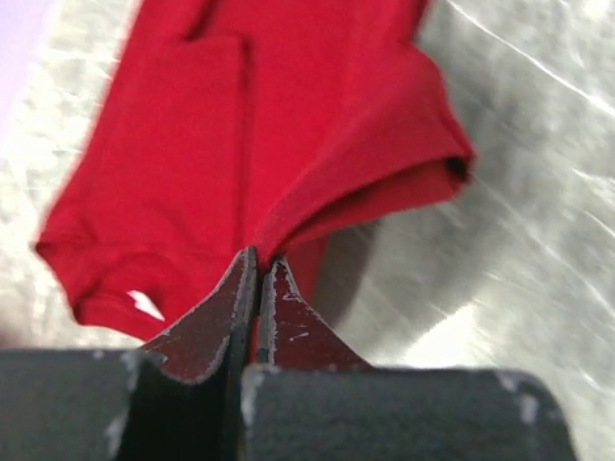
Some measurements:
Q: Depth check: which is nearer the camera, pixel [568, 292] or pixel [180, 361]?
A: Between pixel [180, 361] and pixel [568, 292], the nearer to the camera turns out to be pixel [180, 361].
Q: I'd like to know which is nearer the camera: pixel [613, 265] or pixel [138, 49].
A: The nearer to the camera, of pixel [613, 265] and pixel [138, 49], is pixel [613, 265].
Q: How much distance separates the camera from pixel [609, 414]? Use inches.
A: The camera is separated from pixel [609, 414] by 11.5 in.
